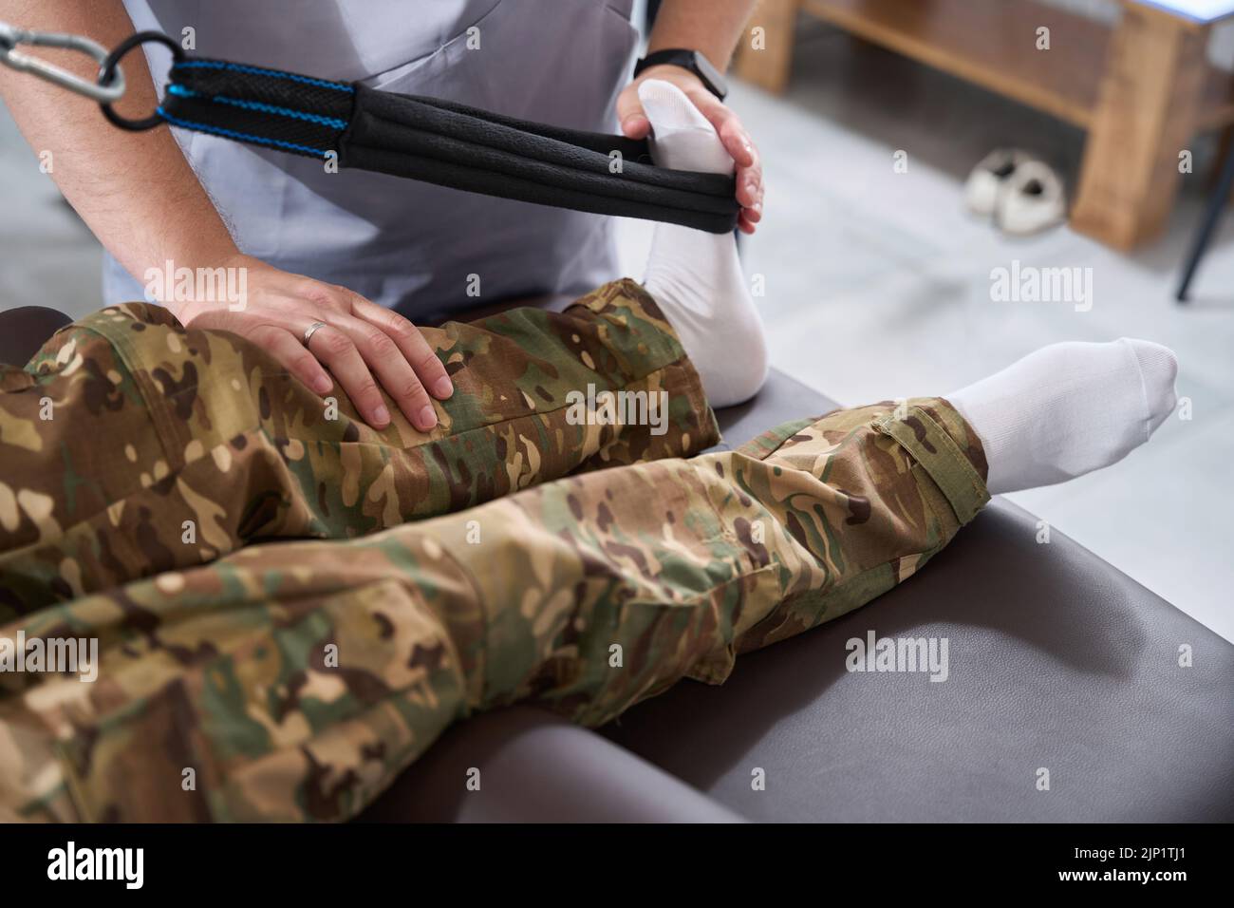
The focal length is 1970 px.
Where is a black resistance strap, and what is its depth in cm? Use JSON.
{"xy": [444, 142], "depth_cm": 137.6}
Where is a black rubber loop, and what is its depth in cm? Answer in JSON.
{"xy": [112, 68], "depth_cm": 118.6}
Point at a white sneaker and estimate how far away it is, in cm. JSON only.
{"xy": [1031, 200], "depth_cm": 252.5}
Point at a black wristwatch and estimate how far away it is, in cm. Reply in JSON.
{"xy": [689, 65], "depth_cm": 166.0}
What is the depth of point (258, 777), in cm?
112.9
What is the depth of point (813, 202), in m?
2.60
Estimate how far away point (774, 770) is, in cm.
128.1
